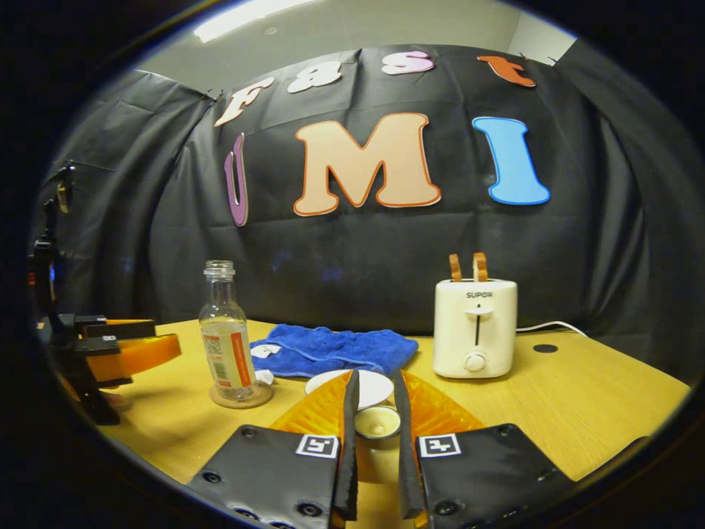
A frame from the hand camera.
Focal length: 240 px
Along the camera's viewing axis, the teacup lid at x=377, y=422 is 3.8in out.
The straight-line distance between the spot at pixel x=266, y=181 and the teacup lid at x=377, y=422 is 29.4in.
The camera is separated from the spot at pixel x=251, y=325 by 27.3in.
